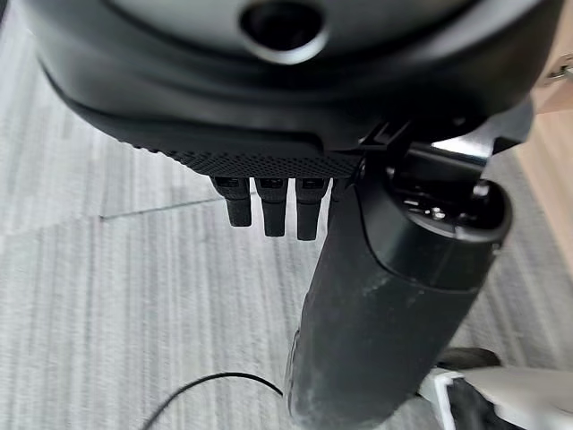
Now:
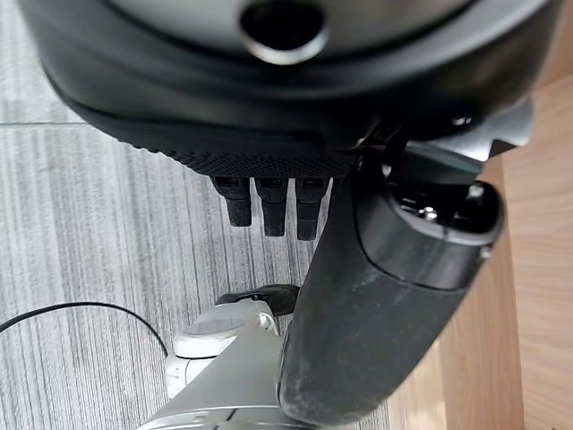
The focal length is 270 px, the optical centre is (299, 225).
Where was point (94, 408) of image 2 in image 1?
out of view
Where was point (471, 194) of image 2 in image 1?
on the gripper
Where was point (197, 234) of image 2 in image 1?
hidden
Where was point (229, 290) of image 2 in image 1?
hidden
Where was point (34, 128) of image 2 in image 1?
[194, 206]
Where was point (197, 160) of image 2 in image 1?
on the gripper
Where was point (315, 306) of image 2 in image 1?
on the gripper
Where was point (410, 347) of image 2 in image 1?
on the gripper
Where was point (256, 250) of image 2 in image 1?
hidden
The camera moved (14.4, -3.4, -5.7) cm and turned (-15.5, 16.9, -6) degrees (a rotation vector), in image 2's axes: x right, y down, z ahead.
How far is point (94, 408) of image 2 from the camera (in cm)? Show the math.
Same point in image 1: out of view, so can't triangulate
Depth by eye: about 55.1 cm
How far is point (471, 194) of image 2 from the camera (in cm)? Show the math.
Same point in image 1: it moves with the camera, so can't triangulate
Depth by eye: about 5.6 cm
